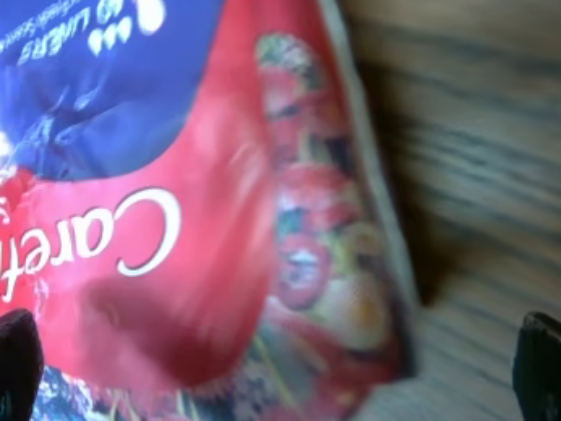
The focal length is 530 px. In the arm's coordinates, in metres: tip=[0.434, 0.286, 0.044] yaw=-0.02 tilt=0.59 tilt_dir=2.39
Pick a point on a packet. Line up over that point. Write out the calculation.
Packet: pixel (140, 190)
Spot straight below the gripper: (273, 341)
Offset right in the picture ≈ -0.024 m
Offset up in the picture ≈ 0.027 m
Picture right, in the arm's axes = (cos(yaw), sin(yaw)) = (cos(-0.02), sin(-0.02)) = (1.000, -0.020)
Picture up, in the arm's axes = (-sin(yaw), cos(yaw)) = (0.020, 1.000)
Move = offset right × picture right + offset up × picture up = -0.024 × (1.000, -0.020) + 0.027 × (0.020, 1.000) = (-0.023, 0.027) m
New position = tip + move = (0.434, 0.286) + (-0.023, 0.027) = (0.411, 0.313) m
Length of the move = √((-0.023)² + 0.027²) = 0.035 m
Already lined up (within 0.02 m)? 0.035 ≥ 0.02, so no
